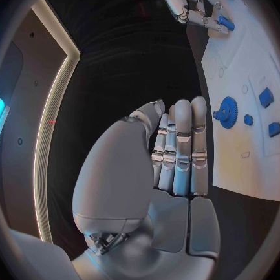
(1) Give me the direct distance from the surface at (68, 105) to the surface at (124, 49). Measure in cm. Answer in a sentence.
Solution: The distance separating the surface at (68, 105) and the surface at (124, 49) is roughly 103.6 centimetres.
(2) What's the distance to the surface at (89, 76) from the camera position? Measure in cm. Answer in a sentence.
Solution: Relative to the camera, the surface at (89, 76) sits at a depth of 100.1 centimetres.
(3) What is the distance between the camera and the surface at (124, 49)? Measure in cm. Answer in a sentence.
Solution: Seen from the camera, the surface at (124, 49) lies at a depth of 93.2 centimetres.
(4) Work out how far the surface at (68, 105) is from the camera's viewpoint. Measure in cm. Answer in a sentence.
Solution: In camera coordinates, the surface at (68, 105) has a depth of 101.2 centimetres.
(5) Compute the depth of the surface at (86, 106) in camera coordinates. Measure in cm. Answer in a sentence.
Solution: The surface at (86, 106) appears at a camera distance of 90.7 centimetres.
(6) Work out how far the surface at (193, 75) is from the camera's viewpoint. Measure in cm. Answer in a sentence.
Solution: In camera coordinates, the surface at (193, 75) has a depth of 67.8 centimetres.
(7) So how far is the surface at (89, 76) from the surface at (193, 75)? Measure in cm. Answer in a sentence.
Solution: The straight-line distance between the surface at (89, 76) and the surface at (193, 75) is 131.2 centimetres.
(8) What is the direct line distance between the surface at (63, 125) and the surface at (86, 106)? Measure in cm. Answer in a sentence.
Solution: As the crow flies, the surface at (63, 125) to the surface at (86, 106) is 48.8 centimetres.
